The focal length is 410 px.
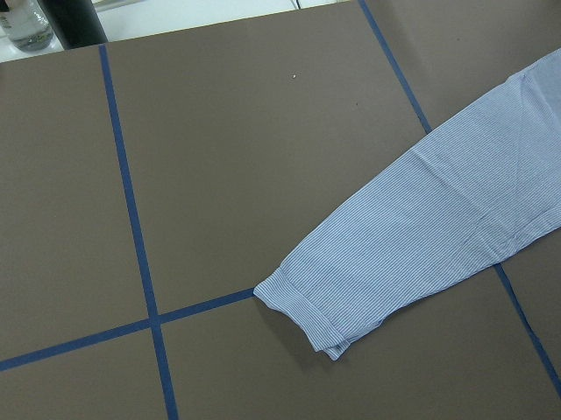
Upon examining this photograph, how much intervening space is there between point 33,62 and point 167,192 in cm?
27.7

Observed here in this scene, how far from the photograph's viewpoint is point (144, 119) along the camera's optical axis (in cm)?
53.4

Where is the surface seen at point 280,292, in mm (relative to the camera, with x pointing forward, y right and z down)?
(454, -1, 90)

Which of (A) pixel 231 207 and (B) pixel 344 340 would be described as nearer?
(B) pixel 344 340

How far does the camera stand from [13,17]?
624mm

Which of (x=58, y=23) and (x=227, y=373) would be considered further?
(x=58, y=23)

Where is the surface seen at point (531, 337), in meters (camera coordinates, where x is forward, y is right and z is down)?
(0.461, 0.284, 0.142)

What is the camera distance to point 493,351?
0.45 m

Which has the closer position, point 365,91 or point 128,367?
point 128,367

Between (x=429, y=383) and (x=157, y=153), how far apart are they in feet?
1.36

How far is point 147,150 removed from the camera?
518mm

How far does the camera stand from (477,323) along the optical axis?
0.46 meters

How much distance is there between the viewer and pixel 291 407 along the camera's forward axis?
0.42 metres

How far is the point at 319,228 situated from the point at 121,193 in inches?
9.55

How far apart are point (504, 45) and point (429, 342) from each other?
0.48 metres

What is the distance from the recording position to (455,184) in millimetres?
528

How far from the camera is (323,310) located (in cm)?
45.0

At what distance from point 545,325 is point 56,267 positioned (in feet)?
1.83

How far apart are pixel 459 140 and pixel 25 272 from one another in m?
0.56

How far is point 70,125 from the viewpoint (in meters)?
0.52

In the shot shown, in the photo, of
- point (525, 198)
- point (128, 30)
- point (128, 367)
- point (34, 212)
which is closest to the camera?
point (128, 367)

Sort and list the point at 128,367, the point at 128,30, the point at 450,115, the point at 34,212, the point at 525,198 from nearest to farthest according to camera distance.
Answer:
the point at 128,367
the point at 34,212
the point at 525,198
the point at 450,115
the point at 128,30

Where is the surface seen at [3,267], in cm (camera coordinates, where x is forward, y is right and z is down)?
(45.0, -30.7, 6.1)
